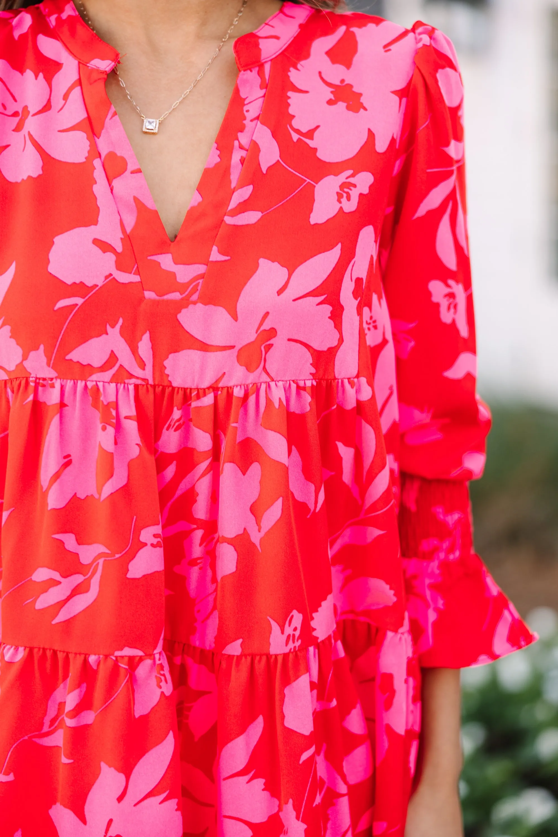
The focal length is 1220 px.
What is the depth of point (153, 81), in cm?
82.7
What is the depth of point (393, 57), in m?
0.83
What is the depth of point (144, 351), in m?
0.77
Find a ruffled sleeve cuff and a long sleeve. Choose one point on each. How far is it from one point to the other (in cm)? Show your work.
Ruffled sleeve cuff: at (451, 581), depth ~ 88.1 cm
Long sleeve: at (440, 375), depth ~ 87.1 cm
Offset across the image ~ 14.9 cm
Depth offset = 88.1 - 87.1 = 1.0 cm
Total distance = sqrt(offset across the image**2 + depth offset**2) = sqrt(14.9**2 + 1.0**2) = 14.9 cm
